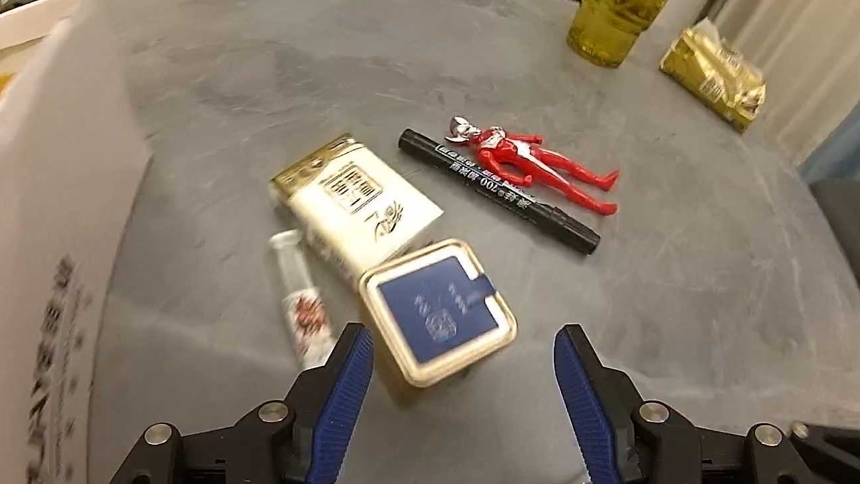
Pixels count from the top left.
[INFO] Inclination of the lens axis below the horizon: 57°
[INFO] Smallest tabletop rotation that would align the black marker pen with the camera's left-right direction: 30°
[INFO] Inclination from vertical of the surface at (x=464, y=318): 88°
